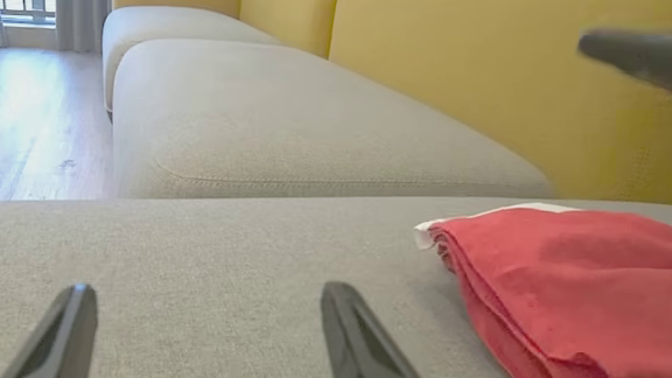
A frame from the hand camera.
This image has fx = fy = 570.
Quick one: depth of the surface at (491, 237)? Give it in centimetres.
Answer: ~31.7 centimetres
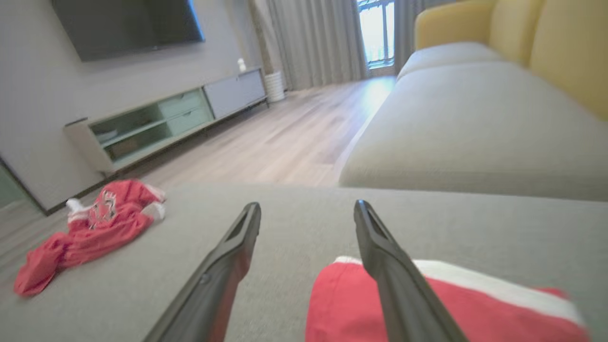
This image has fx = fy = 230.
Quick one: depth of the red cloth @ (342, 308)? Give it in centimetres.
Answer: ~16.0 centimetres
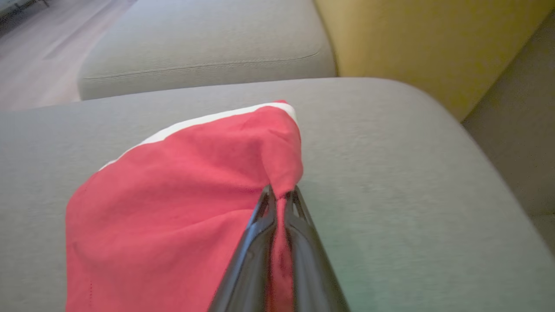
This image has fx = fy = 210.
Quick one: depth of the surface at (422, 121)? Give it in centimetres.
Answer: ~25.0 centimetres
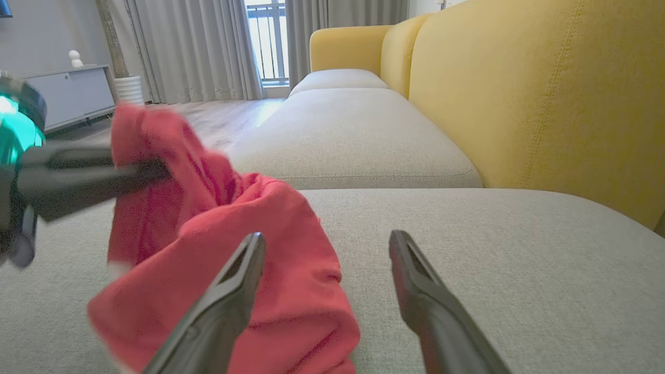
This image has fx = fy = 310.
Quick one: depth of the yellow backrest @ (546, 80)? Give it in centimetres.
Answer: ~50.4 centimetres
